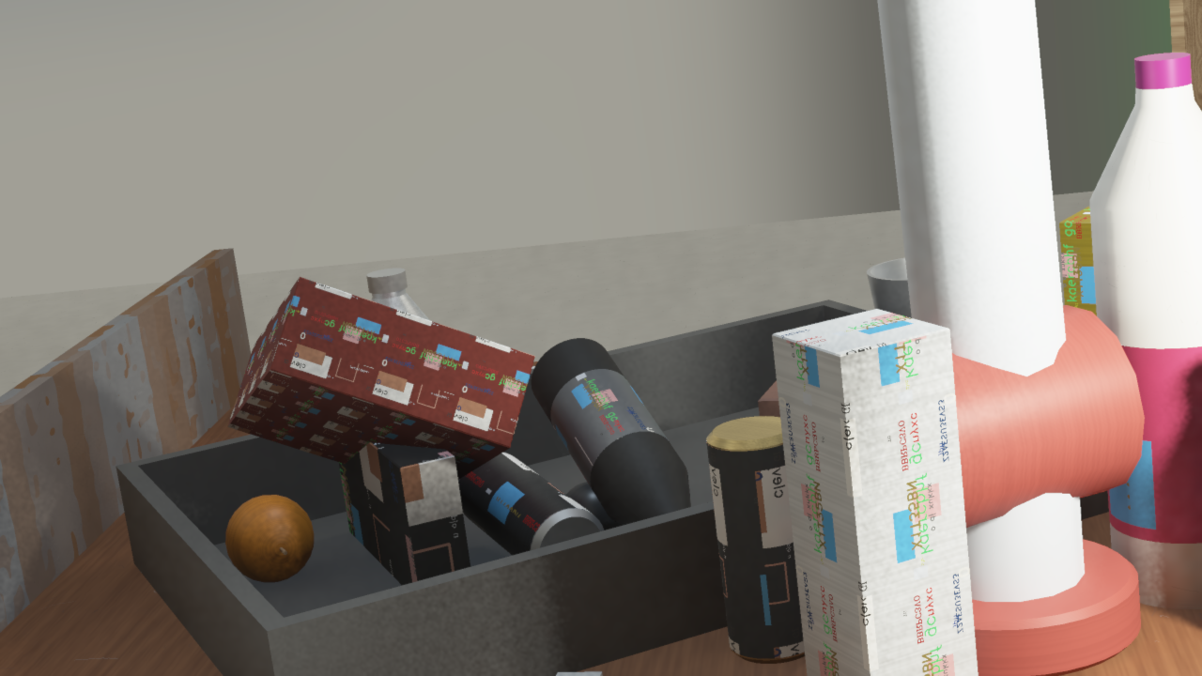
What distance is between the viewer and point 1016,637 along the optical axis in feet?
3.47

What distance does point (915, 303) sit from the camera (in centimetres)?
108.0

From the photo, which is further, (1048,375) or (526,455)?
(526,455)

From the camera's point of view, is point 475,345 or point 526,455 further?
point 526,455

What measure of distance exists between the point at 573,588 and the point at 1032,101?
1.233 ft

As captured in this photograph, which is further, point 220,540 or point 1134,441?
point 220,540

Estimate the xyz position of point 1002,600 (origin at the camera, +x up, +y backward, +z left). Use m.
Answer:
(-0.144, -1.086, -0.220)

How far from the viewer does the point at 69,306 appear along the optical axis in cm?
586.1

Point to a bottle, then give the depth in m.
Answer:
(609, 433), 1.293 m

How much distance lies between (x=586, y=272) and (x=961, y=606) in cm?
442.5

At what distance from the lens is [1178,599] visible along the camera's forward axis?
1.13 m

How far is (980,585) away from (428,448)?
38.5 centimetres

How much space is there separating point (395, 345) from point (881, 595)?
37.3 cm

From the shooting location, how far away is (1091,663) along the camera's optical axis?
1067mm

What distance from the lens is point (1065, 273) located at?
4.848 ft

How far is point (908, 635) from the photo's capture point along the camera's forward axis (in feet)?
3.32

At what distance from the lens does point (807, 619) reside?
3.463 feet

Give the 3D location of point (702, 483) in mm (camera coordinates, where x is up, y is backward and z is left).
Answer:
(-106, -1453, -75)
